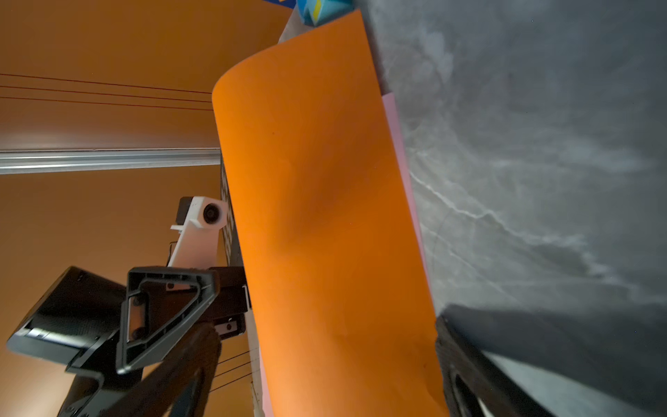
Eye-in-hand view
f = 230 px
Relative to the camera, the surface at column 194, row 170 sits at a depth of 733 mm.
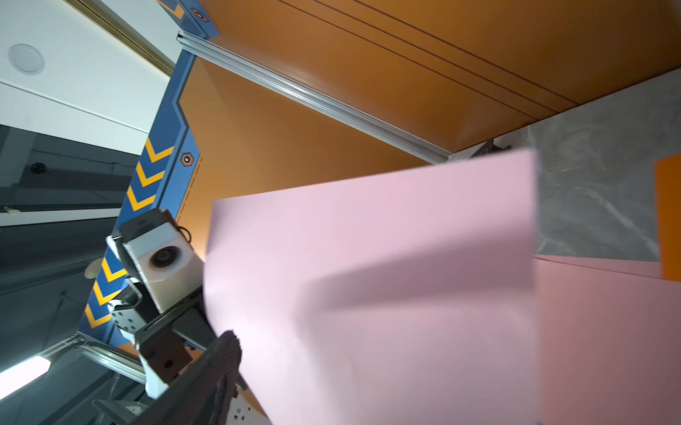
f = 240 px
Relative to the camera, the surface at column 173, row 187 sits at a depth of 808 mm.
